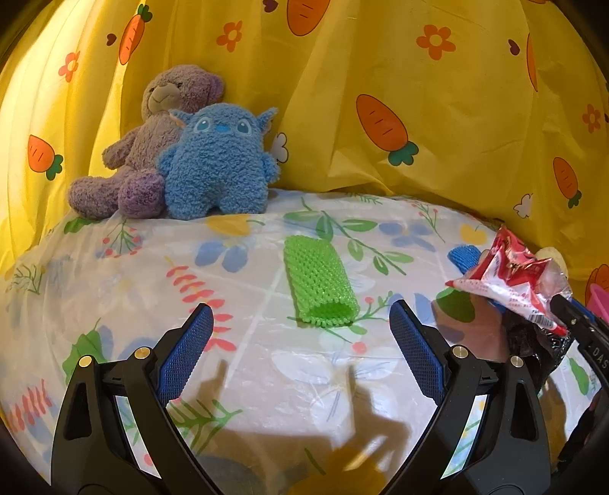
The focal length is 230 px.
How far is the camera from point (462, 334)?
191 millimetres

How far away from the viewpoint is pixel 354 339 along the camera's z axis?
0.19 metres

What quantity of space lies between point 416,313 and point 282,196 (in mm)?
291

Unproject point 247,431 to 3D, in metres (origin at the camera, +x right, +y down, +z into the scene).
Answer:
(-0.035, 0.124, 0.111)

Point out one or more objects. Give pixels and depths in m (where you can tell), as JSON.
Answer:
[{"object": "yellow carrot curtain", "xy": [380, 76], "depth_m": 0.337}, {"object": "green foam net sleeve", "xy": [319, 281]}, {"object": "blue plush toy", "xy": [220, 160], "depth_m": 0.307}, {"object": "purple teddy bear", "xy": [152, 140], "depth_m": 0.358}, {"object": "floral cover", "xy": [133, 274], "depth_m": 0.212}]

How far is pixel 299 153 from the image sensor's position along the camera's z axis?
37.2 centimetres

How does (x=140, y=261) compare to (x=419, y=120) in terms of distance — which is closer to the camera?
(x=140, y=261)

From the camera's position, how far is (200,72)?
14.33 inches

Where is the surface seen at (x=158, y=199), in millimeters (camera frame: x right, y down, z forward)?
(-210, -64, 292)

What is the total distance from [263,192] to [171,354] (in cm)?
30.7

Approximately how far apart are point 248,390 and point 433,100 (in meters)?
0.50

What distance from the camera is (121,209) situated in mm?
273

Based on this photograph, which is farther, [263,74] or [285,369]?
[263,74]

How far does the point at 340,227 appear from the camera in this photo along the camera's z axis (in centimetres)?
34.2

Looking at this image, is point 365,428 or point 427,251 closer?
point 365,428

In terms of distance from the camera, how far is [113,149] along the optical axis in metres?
0.36

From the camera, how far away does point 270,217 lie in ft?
1.07

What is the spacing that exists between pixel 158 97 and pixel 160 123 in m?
0.06
